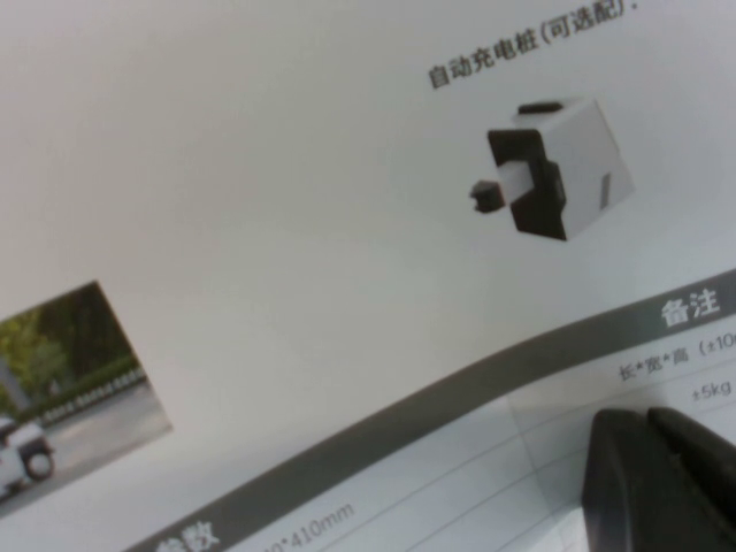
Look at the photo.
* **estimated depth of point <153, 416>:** 9.9 centimetres.
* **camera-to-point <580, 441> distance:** 11.3 centimetres.
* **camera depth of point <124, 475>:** 9.9 centimetres.
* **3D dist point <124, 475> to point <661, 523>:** 7.1 centimetres.
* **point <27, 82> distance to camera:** 8.8 centimetres.
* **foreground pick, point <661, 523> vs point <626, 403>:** Point <661, 523>.
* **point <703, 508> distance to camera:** 8.2 centimetres.
